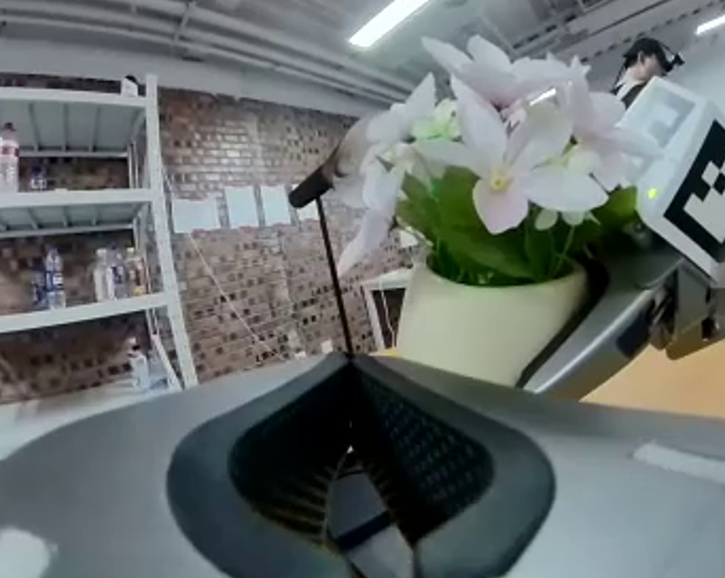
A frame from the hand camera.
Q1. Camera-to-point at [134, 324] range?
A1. about 1.52 m

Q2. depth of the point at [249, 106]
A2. about 2.05 m

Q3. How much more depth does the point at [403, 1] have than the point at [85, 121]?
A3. about 0.34 m

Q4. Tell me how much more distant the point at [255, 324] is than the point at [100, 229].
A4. about 0.71 m

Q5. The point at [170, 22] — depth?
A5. about 1.27 m

